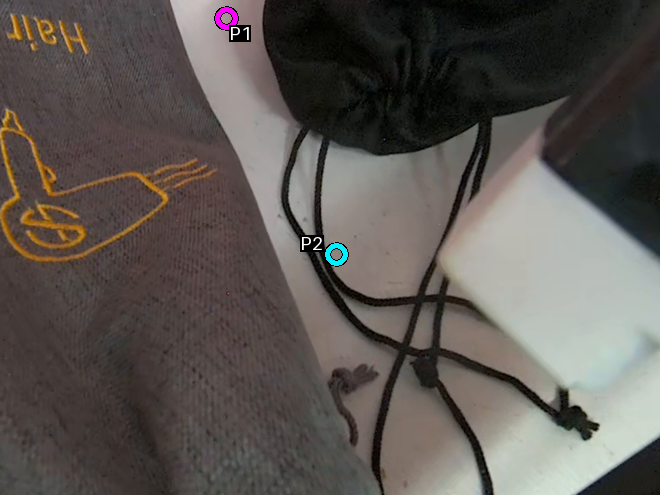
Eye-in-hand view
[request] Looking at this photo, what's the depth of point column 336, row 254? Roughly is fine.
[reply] 26 cm
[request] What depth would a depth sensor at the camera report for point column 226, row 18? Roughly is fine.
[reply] 28 cm
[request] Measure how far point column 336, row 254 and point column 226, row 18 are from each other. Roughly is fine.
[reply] 12 cm
